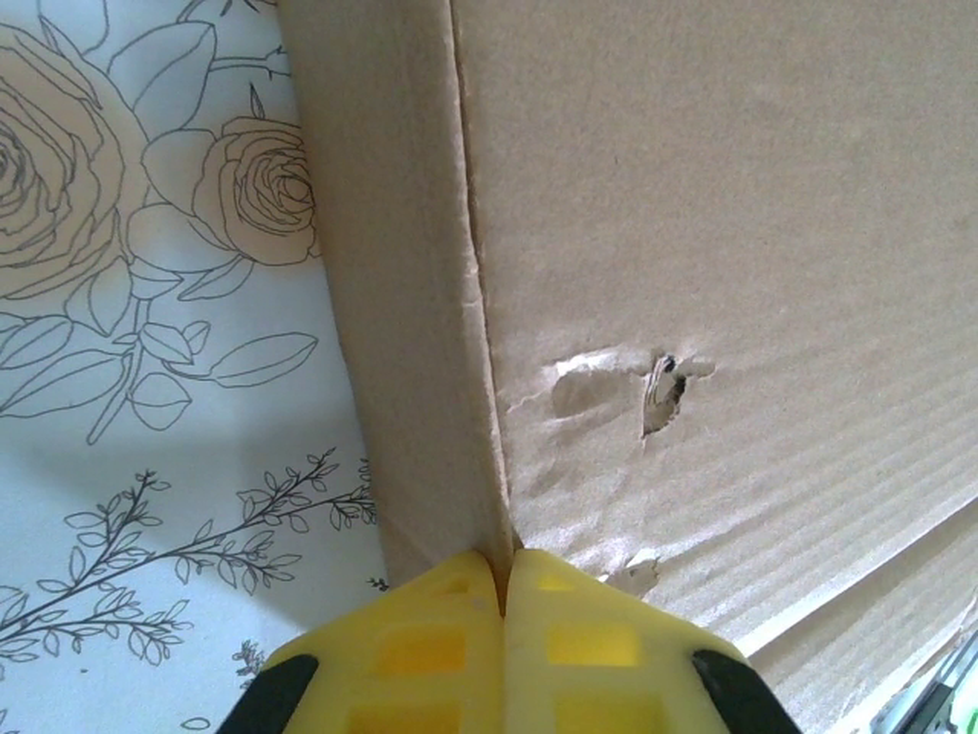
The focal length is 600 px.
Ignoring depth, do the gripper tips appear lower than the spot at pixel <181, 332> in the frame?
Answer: yes
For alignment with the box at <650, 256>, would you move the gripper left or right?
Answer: right
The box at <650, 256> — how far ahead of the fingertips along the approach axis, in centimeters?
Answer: 5.0
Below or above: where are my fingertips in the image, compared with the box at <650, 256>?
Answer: below
